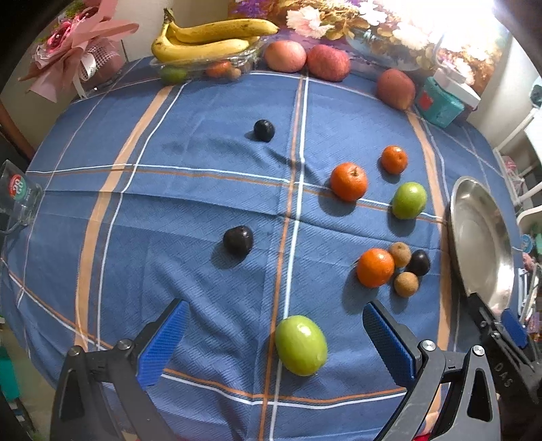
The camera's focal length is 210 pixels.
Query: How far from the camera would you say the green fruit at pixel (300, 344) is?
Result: 13.9cm
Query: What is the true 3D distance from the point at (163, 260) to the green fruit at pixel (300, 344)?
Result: 14.4cm
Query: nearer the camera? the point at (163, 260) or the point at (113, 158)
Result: the point at (163, 260)
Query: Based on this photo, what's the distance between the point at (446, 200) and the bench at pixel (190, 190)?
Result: 34.6cm
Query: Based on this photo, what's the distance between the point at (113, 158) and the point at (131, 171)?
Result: 5.4cm
